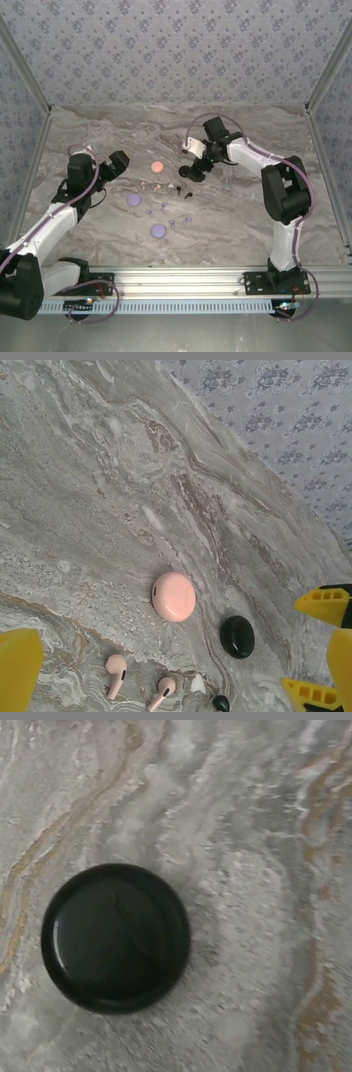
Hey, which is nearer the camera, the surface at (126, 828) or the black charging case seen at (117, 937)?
the black charging case seen at (117, 937)

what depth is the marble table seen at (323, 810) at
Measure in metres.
0.162 m

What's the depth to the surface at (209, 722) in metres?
0.162 m

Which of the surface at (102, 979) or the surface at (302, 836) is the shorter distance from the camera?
the surface at (102, 979)

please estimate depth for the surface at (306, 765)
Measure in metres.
0.163 m

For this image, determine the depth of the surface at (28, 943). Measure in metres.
0.145 m

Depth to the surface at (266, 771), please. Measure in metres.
0.161 m

